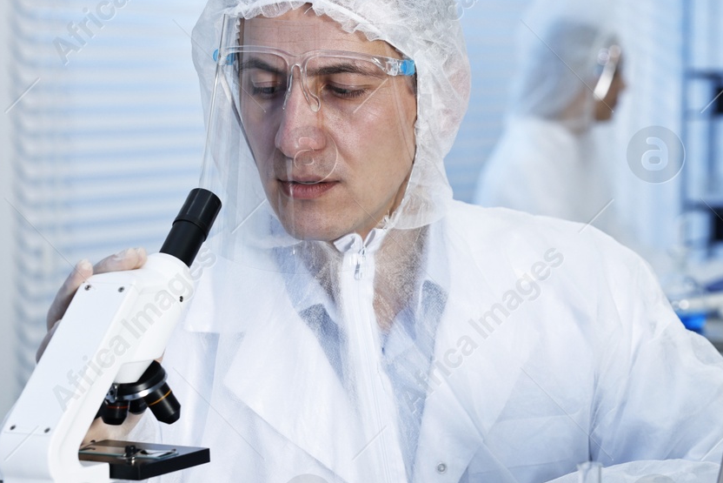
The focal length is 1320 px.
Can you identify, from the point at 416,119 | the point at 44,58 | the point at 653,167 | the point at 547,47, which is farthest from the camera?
the point at 653,167

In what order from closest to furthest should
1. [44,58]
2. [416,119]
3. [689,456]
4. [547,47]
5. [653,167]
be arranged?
[689,456], [416,119], [44,58], [547,47], [653,167]

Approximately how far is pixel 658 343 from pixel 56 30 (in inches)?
64.7

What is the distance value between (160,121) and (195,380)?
1583mm

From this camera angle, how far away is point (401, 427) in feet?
4.90

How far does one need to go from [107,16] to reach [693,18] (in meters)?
2.44

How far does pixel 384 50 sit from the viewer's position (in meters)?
1.51

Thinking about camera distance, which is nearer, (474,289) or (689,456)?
(689,456)

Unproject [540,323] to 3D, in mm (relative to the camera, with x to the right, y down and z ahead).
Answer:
(217, 98, 1585)

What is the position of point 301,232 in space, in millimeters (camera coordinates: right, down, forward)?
(-67, -9, 1509)

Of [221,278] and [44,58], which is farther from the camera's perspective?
[44,58]

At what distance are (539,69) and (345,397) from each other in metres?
2.52

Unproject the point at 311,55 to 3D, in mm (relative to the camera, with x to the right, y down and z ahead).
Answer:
(-53, -199, 1450)

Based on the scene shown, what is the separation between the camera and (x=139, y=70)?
293 centimetres

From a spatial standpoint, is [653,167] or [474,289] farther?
[653,167]

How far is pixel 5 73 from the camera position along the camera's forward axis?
2718 mm

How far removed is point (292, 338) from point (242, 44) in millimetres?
329

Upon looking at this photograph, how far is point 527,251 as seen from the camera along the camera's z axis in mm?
1622

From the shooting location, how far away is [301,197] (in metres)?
1.49

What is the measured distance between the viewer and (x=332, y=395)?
1489mm

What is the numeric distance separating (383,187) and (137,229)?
155cm

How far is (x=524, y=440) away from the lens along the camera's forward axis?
1.54 m

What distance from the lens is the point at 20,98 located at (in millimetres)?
2732
